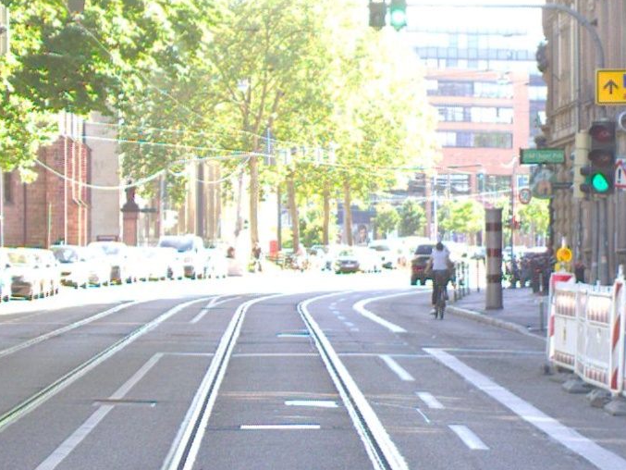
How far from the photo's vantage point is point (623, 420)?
2653 centimetres

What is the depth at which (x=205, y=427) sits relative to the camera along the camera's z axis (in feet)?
82.7

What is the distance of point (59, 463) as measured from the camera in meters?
20.8

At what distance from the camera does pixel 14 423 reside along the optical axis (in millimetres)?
25391
